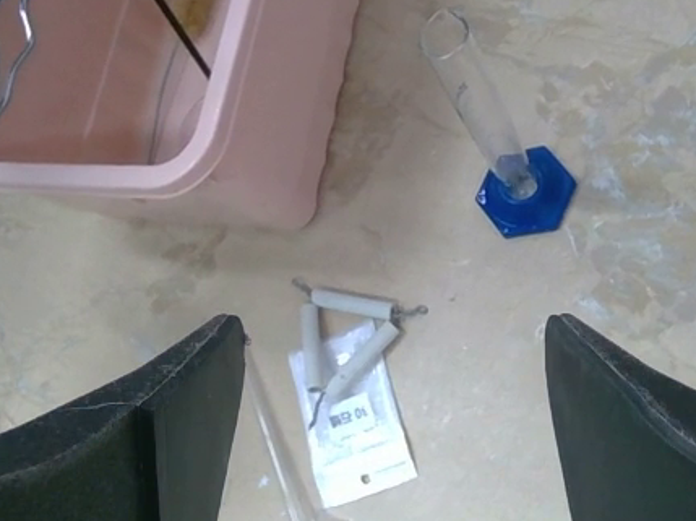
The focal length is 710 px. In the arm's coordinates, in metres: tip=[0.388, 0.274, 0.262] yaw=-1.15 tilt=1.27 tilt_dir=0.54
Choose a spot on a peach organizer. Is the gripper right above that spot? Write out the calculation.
Peach organizer: pixel (218, 159)
Where the gripper would land: (567, 440)
Gap right in the image ≈ -0.127 m
Gap up in the image ≈ 0.116 m
Image right, in the arm's axes = (cos(yaw), sin(yaw)) = (cos(-1.15), sin(-1.15)) = (0.408, -0.913)
Image up, in the arm's axes = (-sin(yaw), cos(yaw)) = (0.913, 0.408)
Move = gap right × image right + gap up × image up = -0.127 × (0.408, -0.913) + 0.116 × (0.913, 0.408) = (0.054, 0.163) m
Target = tip + move = (0.388, 0.274) + (0.054, 0.163) = (0.442, 0.437) m
Distance to move = √(0.054² + 0.163²) = 0.172 m
Lined up (within 0.02 m)? 0.172 ≥ 0.02, so no
